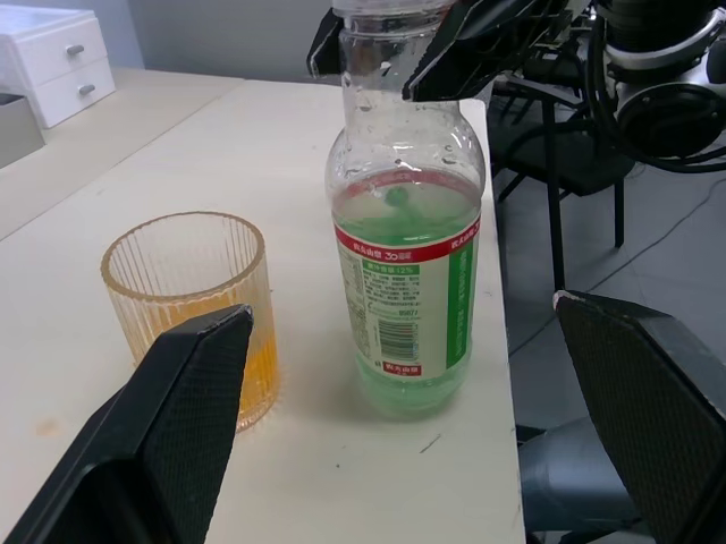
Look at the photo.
please estimate depth for the surface at <154, 261>
No need to be exact.
The camera is 210 mm from the surface at <154, 261>.
Which is further off, the surface at <682, 436> or the surface at <402, 43>?
It's the surface at <402, 43>.
Depth reading at the surface at <467, 506>? No need to be exact.
I'd say 201 mm.
How far is the surface at <28, 244> from me, looking through this camera? No need to be exact.
About 356 mm.
For this image, determine the depth of the surface at <648, 102>. No need to be exact.
Maybe 280 mm.
Estimate depth: the surface at <629, 56>. No need to be exact.
About 272 mm from the camera.
How far is the surface at <648, 102> away from the surface at <467, 506>? No need to be exact.
Just about 266 mm.
